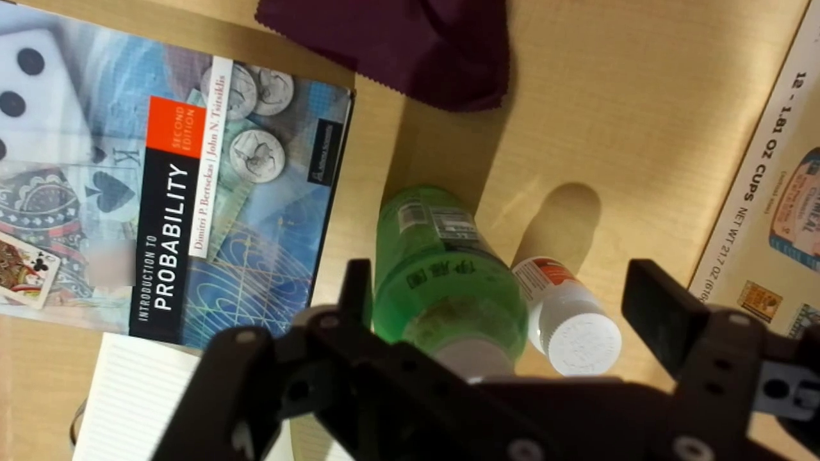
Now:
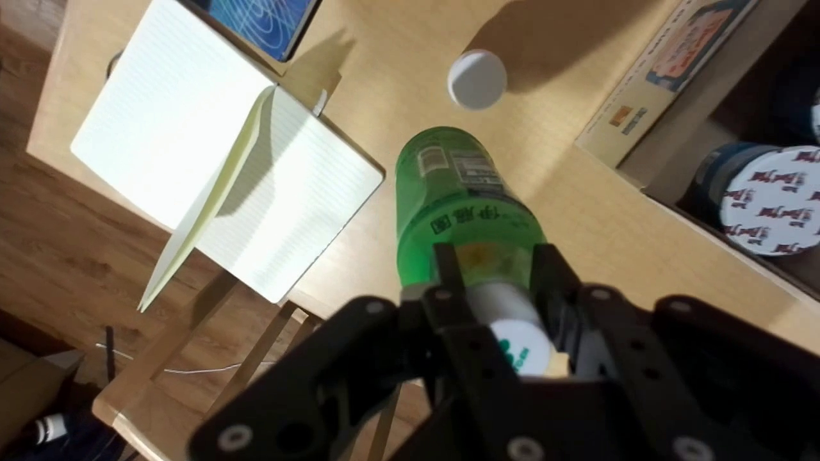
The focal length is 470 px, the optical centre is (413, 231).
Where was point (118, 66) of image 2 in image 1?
[83, 427]
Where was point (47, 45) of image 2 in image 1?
out of view
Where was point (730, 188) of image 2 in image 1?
out of view
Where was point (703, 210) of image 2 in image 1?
out of view
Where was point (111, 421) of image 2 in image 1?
out of view
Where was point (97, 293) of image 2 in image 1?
out of view
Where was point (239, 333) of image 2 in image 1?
out of view
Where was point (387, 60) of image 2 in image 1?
hidden
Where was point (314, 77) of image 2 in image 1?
hidden
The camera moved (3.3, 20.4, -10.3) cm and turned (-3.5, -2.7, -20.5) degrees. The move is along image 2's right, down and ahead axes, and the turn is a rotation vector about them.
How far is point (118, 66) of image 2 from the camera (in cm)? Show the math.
Same point in image 1: (83, 427)
Lens distortion: small
Corrected for the turn = (83, 427) rotated by (3.5, 2.7, 20.5) degrees = (79, 272)
Disparity in y = 272 - 66 = 206 px
Pixels from centre = 272 - 231 = 41 px
Depth = (focal length * move down - pixels from centre * move ahead) / disparity = (470 * 20.4 - 41 * (-10.3)) / 206 = (9588 - (-422.3)) / 206 = 10010.3 / 206 = 48.6 cm
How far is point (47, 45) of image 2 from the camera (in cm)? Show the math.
Same point in image 1: out of view, so can't triangulate
Estimated depth: about 126.4 cm
